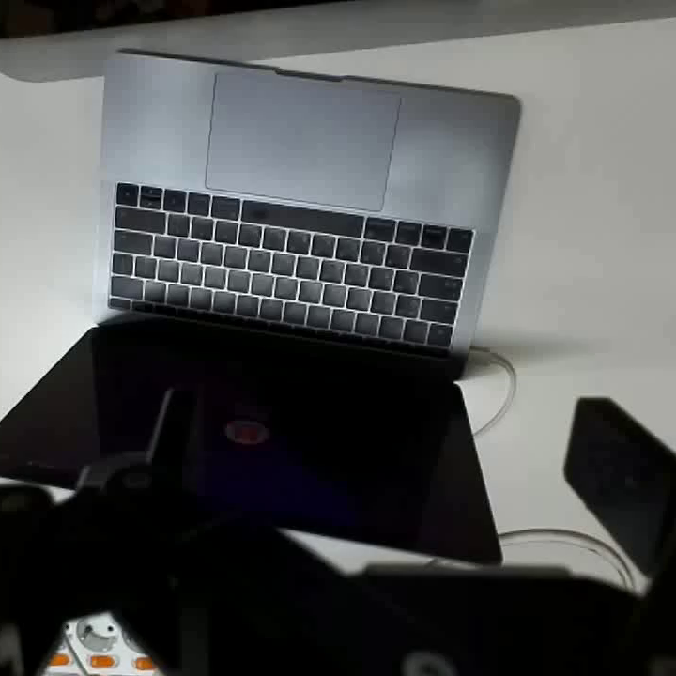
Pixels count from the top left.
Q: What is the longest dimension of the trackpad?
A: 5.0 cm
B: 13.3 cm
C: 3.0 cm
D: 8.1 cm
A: B
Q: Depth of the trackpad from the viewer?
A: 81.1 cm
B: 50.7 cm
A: B
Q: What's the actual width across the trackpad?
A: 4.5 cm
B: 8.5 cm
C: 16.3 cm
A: B
